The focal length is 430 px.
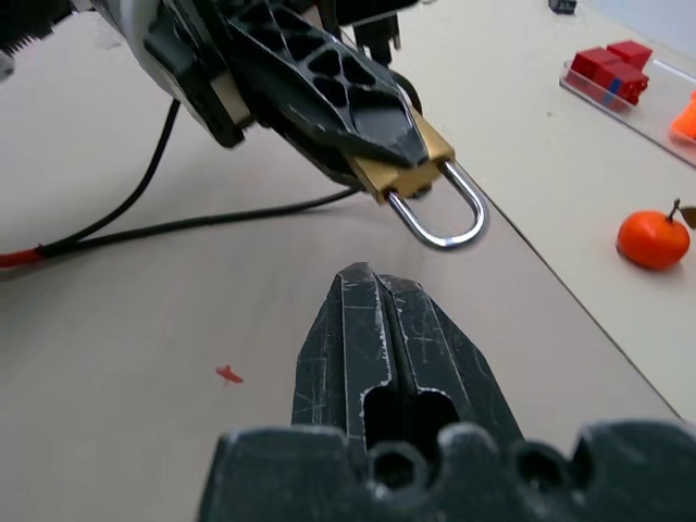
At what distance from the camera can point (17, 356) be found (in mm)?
219

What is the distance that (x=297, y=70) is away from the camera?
4.35 inches

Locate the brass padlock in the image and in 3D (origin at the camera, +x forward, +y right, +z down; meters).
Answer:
[418, 178], at (0.107, 0.018, -0.020)

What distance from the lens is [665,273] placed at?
289 millimetres

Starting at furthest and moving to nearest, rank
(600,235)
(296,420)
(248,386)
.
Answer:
(600,235)
(248,386)
(296,420)

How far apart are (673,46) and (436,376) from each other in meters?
0.683

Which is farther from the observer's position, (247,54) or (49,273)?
(49,273)

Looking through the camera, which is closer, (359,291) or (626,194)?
(359,291)

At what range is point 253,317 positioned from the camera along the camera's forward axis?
244mm

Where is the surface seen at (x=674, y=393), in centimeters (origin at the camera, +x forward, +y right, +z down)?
(23.3, 18.1, 7.3)

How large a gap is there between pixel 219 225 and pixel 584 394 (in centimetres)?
24.1

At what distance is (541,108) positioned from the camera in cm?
42.9

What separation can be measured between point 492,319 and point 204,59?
0.679 ft

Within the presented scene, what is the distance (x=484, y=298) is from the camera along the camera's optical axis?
0.266 m

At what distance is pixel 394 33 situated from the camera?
19.2 cm

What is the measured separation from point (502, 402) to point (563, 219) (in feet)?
0.976

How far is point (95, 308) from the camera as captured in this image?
9.48 inches

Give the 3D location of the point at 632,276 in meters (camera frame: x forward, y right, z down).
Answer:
(0.286, 0.194, 0.012)
